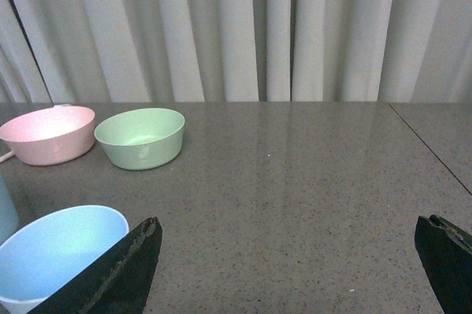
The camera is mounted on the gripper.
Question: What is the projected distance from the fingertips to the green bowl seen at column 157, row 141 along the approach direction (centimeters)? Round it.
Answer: 27 cm.

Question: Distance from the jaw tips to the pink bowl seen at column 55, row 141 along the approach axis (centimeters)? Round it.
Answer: 28 cm.

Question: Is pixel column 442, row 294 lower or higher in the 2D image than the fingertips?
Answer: Lower.

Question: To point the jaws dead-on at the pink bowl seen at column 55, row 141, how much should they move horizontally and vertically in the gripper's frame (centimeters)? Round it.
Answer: Left 27 cm and down 12 cm.

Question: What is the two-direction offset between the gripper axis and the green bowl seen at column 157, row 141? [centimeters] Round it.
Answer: Left 13 cm and down 11 cm.

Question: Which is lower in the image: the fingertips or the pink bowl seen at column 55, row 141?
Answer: The fingertips.

